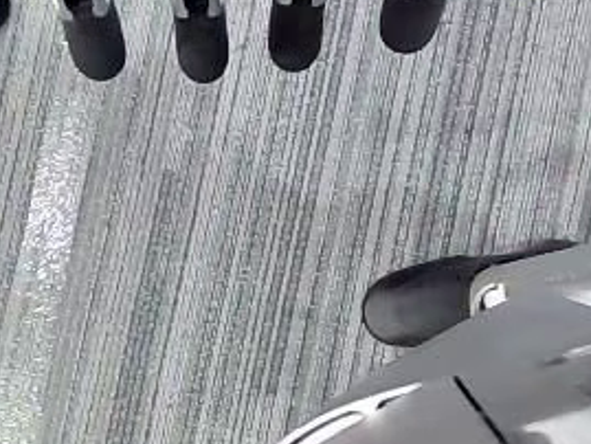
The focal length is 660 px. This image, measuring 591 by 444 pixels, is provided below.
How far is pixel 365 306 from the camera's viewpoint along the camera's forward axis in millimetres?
534

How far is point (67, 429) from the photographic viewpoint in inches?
23.71

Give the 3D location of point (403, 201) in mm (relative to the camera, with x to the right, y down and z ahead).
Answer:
(86, -18, 569)

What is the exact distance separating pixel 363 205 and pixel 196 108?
169mm

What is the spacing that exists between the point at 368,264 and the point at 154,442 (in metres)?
0.244

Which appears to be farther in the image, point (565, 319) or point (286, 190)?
point (286, 190)

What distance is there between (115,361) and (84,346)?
0.109 feet

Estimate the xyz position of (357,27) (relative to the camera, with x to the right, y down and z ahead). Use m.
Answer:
(0.052, -0.167, 0.576)

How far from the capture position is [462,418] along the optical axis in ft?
0.424

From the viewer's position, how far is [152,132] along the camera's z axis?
1.946 feet

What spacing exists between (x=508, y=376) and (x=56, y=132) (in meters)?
0.551

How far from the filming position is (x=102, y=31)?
0.571ft

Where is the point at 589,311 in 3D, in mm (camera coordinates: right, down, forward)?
(69, 21, 175)

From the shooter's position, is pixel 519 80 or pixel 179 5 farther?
pixel 519 80

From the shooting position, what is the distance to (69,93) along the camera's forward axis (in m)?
0.605

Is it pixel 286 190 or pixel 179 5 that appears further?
pixel 286 190

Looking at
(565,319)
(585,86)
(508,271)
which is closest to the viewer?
(565,319)

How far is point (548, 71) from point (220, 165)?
0.273 meters

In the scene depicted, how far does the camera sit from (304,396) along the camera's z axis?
57.3cm

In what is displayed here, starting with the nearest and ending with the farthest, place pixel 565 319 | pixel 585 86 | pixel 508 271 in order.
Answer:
pixel 565 319 → pixel 508 271 → pixel 585 86

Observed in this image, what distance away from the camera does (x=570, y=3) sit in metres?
0.563

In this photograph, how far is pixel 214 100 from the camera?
58.6cm
